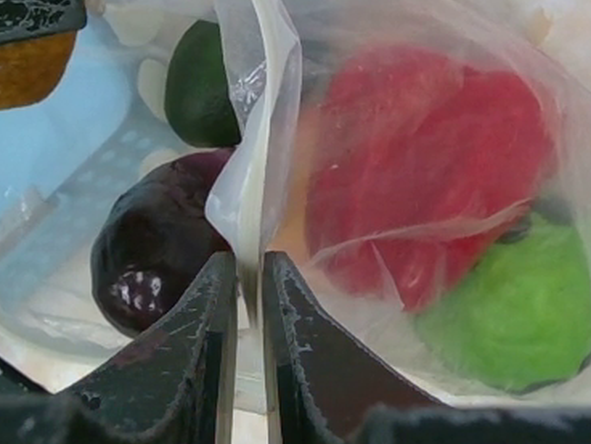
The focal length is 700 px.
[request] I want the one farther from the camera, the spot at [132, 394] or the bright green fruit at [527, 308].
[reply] The bright green fruit at [527, 308] is the farther one.
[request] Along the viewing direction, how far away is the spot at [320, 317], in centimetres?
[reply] It's roughly 10.6 centimetres from the lens.
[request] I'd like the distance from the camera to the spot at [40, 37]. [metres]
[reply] It's roughly 0.164 metres from the lens.
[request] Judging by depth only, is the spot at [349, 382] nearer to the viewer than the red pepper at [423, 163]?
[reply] Yes
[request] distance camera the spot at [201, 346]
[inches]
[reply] Maybe 3.7 inches.
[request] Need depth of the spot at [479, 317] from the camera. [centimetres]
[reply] It's 24.4 centimetres away.
